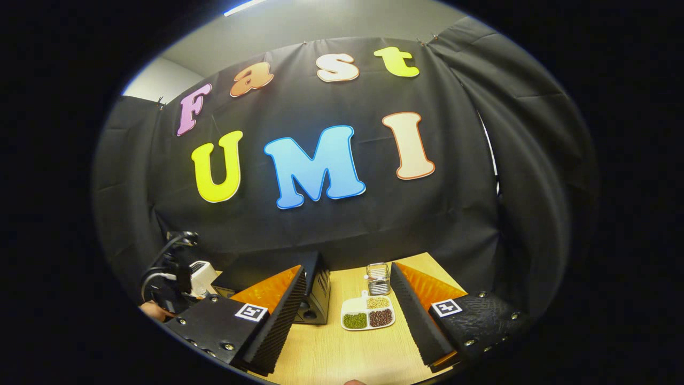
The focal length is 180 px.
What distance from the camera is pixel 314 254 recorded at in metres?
0.527

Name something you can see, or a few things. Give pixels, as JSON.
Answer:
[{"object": "small wire-and-glass holder", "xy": [379, 278]}]

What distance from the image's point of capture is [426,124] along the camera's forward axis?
0.577 metres

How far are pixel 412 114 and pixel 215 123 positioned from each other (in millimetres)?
852

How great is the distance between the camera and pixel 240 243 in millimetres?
623

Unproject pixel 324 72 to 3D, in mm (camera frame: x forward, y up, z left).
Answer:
(555, 604, 80)

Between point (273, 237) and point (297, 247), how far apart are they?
0.108m

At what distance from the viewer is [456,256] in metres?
0.618

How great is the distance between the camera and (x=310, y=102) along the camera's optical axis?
1.854 ft

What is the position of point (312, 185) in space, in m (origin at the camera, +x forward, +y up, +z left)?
(0.602, 0.044, 0.109)

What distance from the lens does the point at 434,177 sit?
1.981ft

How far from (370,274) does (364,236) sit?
0.571 feet

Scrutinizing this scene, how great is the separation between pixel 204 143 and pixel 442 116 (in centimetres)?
104.8

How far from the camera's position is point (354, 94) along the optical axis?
0.564 meters

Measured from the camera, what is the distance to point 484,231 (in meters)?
0.575
